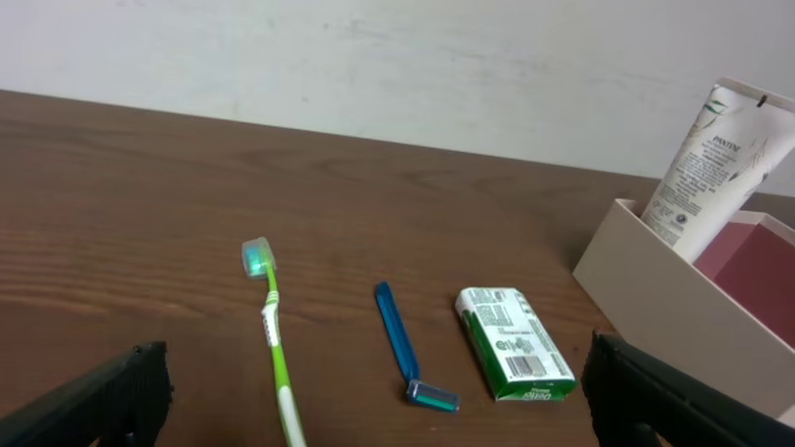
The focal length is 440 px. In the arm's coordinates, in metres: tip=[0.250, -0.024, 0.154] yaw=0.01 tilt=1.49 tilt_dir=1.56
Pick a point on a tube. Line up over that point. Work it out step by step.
Tube: pixel (739, 140)
Going straight down, the gripper lands: below the picture
Gap right in the picture ~ 0.264 m
Gap up in the picture ~ 0.219 m
Picture right, in the arm's axes = (cos(yaw), sin(yaw)) = (cos(0.01), sin(0.01)) = (1.000, 0.010)
Picture up, in the arm's axes = (-sin(yaw), cos(yaw)) = (-0.010, 1.000)
Move = gap right * picture right + gap up * picture up = 0.264 * (1.000, 0.010) + 0.219 * (-0.010, 1.000) = (0.262, 0.222) m
Target = tip + move = (0.250, -0.024) + (0.262, 0.222) = (0.512, 0.198) m
Length of the move = sqrt(0.262**2 + 0.222**2) = 0.343 m
Lined up before the move (within 0.02 m)? 0.343 >= 0.02, so no
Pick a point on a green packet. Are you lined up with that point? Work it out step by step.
Green packet: pixel (524, 367)
Going straight down, the gripper lands: below the picture
Gap right in the picture ~ 0.138 m
Gap up in the picture ~ 0.127 m
Picture right, in the arm's axes = (cos(yaw), sin(yaw)) = (cos(0.01), sin(0.01)) = (1.000, 0.010)
Picture up, in the arm's axes = (-sin(yaw), cos(yaw)) = (-0.010, 1.000)
Move = gap right * picture right + gap up * picture up = 0.138 * (1.000, 0.010) + 0.127 * (-0.010, 1.000) = (0.137, 0.128) m
Target = tip + move = (0.250, -0.024) + (0.137, 0.128) = (0.387, 0.104) m
Length of the move = sqrt(0.137**2 + 0.128**2) = 0.187 m
Lined up (within 0.02 m)? 0.187 >= 0.02, so no
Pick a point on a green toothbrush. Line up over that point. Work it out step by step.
Green toothbrush: pixel (259, 263)
Going straight down, the gripper lands: below the picture
Gap right in the picture ~ -0.051 m
Gap up in the picture ~ 0.208 m
Picture right, in the arm's axes = (cos(yaw), sin(yaw)) = (cos(0.01), sin(0.01)) = (1.000, 0.010)
Picture up, in the arm's axes = (-sin(yaw), cos(yaw)) = (-0.010, 1.000)
Move = gap right * picture right + gap up * picture up = -0.051 * (1.000, 0.010) + 0.208 * (-0.010, 1.000) = (-0.053, 0.207) m
Target = tip + move = (0.250, -0.024) + (-0.053, 0.207) = (0.197, 0.183) m
Length of the move = sqrt((-0.053)**2 + 0.207**2) = 0.214 m
Lined up before the move (within 0.02 m)? 0.214 >= 0.02, so no
